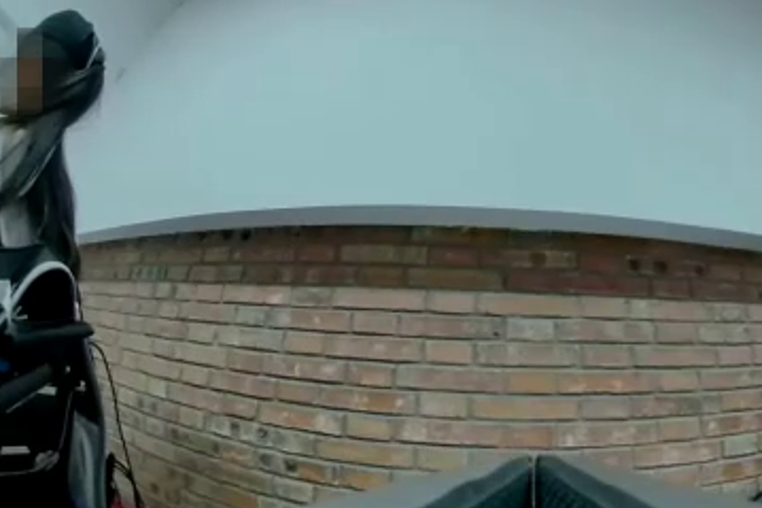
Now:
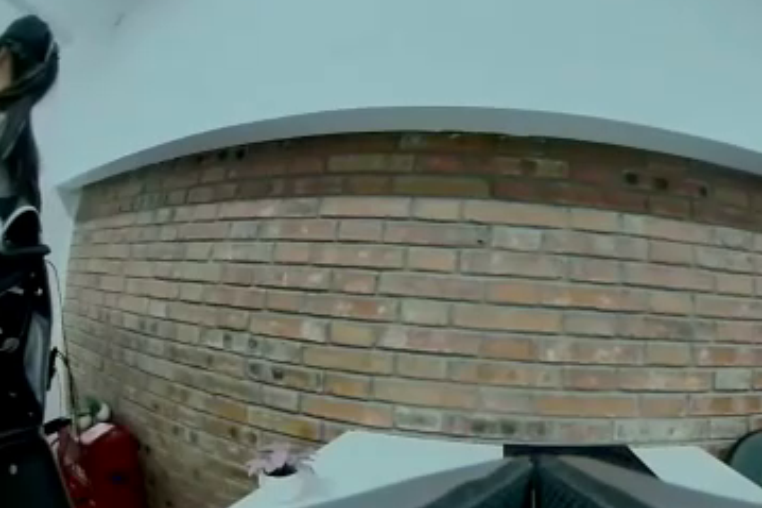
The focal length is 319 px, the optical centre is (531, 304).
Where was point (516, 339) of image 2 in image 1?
[535, 427]
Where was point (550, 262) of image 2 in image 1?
[564, 350]
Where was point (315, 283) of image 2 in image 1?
[329, 375]
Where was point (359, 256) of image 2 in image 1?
[375, 348]
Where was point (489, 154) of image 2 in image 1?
[500, 247]
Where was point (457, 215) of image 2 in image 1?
[472, 308]
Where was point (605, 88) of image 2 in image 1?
[610, 185]
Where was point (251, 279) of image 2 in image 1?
[260, 367]
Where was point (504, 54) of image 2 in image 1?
[514, 153]
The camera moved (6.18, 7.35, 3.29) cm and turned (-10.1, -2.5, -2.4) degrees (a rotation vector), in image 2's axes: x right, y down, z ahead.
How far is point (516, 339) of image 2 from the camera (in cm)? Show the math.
Same point in image 1: (535, 427)
Lens distortion: small
Corrected for the turn = (535, 427) rotated by (10.1, 2.5, 2.4) degrees = (545, 366)
Shift in x = 545 - 516 = 29 px
Pixels from centre = 545 - 531 = 14 px
Depth = (focal length × move right - pixels from centre × move ahead) / shift = (319 × 6.18 - 14 × 3.29) / 29 = (1971.42 - 46.06) / 29 = 1925.36 / 29 = 66.4 cm
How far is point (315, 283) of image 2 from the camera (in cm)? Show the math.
Same point in image 1: (329, 375)
Lens distortion: too large to triangulate
Estimated depth ≈ 65.7 cm
